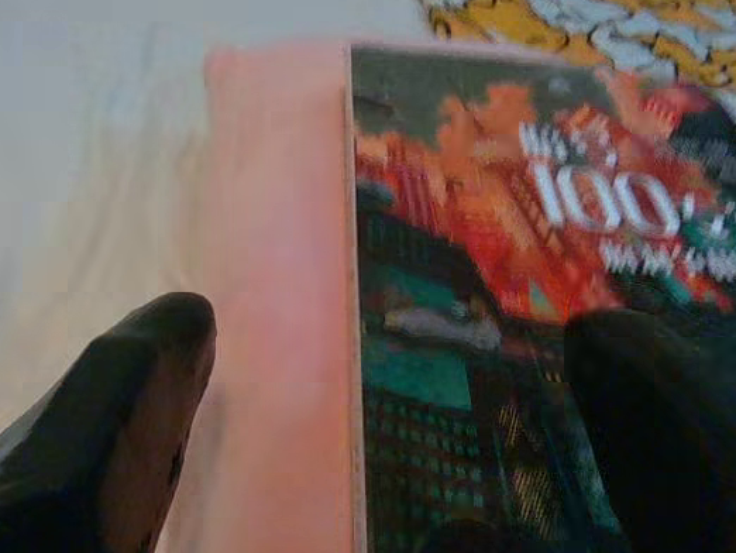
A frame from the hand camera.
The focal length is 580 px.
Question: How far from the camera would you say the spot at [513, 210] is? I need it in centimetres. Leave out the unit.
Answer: 16.9

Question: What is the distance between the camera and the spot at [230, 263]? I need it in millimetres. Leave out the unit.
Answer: 171

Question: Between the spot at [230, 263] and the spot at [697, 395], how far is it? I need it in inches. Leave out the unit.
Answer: 5.1

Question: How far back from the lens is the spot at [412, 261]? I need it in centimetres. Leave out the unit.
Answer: 15.1

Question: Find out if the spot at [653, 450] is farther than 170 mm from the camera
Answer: no

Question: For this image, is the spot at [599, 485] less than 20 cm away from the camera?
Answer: yes

